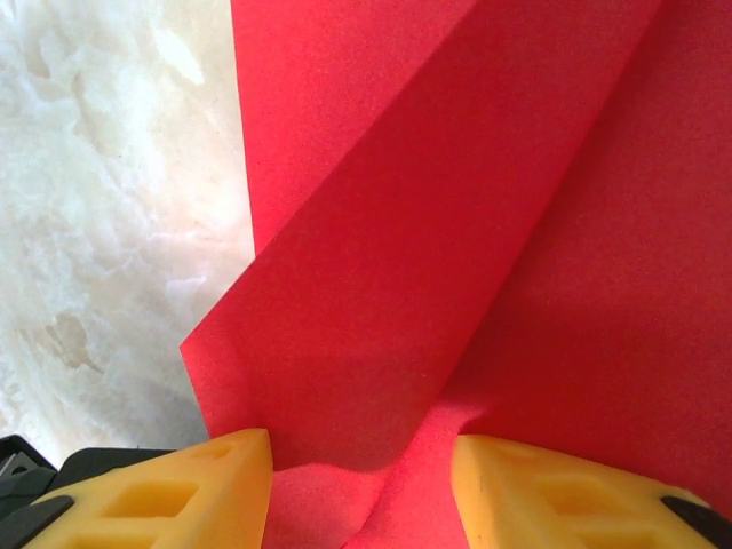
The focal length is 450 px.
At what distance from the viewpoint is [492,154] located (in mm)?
66

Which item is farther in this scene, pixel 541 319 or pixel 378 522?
pixel 378 522

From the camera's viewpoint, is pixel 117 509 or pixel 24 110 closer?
pixel 117 509

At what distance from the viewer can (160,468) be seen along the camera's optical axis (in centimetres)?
7.2

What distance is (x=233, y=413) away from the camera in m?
0.099

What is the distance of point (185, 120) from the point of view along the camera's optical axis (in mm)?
104

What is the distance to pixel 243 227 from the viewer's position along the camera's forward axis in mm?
104

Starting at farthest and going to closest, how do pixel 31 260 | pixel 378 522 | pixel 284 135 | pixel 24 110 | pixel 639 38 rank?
pixel 31 260 > pixel 24 110 > pixel 378 522 > pixel 284 135 > pixel 639 38

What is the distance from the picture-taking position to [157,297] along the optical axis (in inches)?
5.35

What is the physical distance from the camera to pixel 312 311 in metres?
0.084

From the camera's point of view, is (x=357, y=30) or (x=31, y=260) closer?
(x=357, y=30)

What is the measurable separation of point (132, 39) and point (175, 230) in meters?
0.046

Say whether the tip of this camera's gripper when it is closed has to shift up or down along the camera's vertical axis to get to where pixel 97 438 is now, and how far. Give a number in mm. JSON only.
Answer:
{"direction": "down", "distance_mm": 38}

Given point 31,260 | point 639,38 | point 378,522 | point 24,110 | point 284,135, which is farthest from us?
point 31,260

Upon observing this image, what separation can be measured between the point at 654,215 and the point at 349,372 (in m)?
0.056

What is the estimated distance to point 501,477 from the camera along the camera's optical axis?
69 millimetres

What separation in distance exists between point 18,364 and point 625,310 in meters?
0.284

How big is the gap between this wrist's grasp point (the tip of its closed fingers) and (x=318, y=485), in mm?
19

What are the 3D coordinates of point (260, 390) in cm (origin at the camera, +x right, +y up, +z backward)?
(-2.2, -2.3, -9.5)

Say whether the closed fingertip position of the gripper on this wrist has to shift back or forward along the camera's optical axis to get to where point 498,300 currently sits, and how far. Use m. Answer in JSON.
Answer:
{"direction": "back", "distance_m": 0.022}

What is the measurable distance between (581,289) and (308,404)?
0.056 metres

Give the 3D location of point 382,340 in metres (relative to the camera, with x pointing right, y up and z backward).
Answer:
(0.003, -0.011, -0.081)

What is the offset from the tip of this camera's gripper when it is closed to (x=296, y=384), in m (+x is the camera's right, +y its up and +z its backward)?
(-0.015, 0.014, 0.002)

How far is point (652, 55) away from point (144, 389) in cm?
17.0

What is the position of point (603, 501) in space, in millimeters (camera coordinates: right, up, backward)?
(35, -32, -65)

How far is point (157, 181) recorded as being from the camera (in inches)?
4.62

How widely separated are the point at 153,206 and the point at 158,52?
0.039 meters
